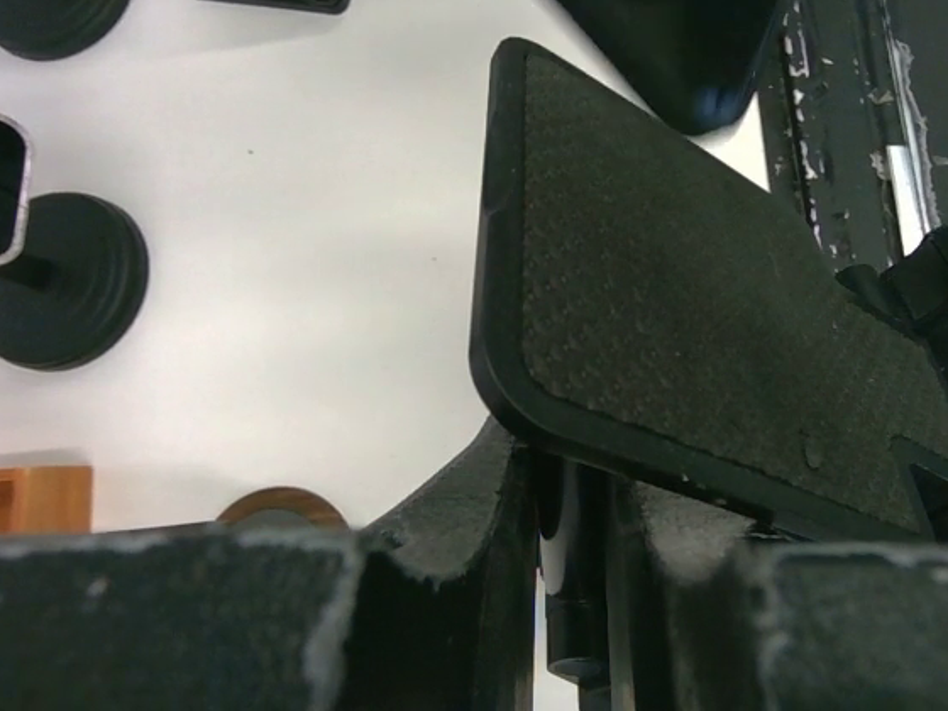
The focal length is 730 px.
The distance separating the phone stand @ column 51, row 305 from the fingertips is 43 cm.
